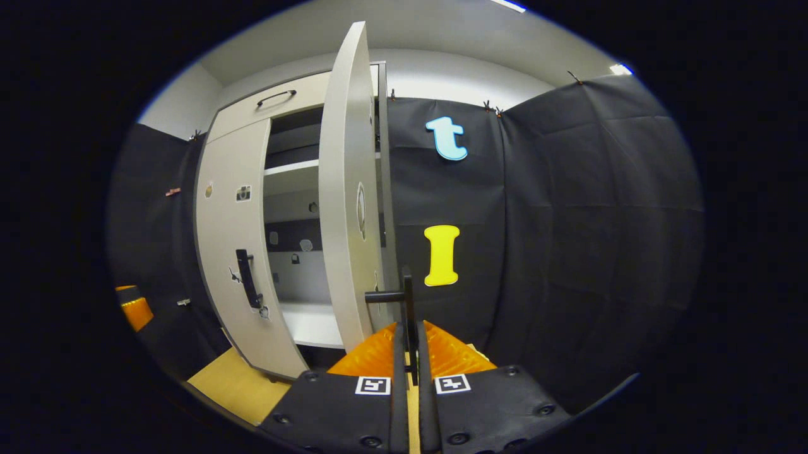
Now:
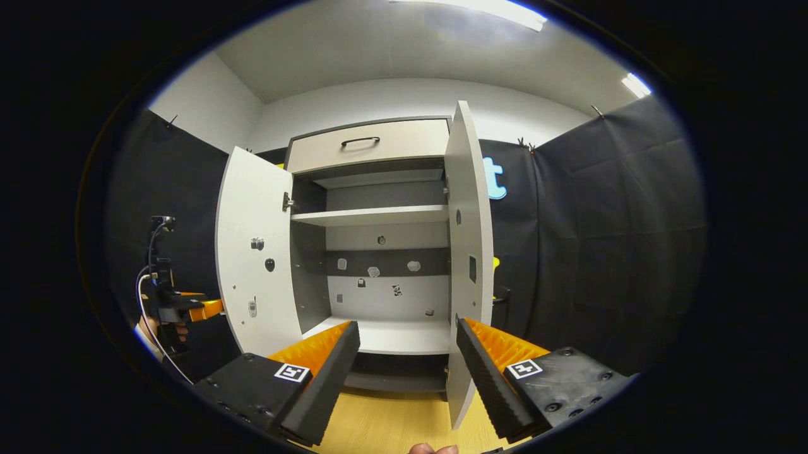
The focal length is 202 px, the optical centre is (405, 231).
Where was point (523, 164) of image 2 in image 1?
[488, 127]
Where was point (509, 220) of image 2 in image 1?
[471, 184]
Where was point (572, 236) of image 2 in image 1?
[546, 204]
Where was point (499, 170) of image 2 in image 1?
[458, 130]
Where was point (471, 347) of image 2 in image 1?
on the gripper
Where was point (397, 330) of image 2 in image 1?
[332, 315]
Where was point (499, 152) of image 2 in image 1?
[461, 114]
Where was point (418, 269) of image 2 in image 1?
hidden
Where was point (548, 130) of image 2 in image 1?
[522, 98]
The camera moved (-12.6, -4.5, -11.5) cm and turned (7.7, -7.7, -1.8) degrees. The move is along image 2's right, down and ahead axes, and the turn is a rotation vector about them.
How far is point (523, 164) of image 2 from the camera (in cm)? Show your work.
In image 1: (488, 127)
Lens distortion: too large to triangulate
Estimated depth ~ 95.4 cm
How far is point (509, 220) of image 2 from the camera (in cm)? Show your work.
In image 1: (471, 184)
Lens distortion: too large to triangulate
Estimated depth ~ 90.0 cm
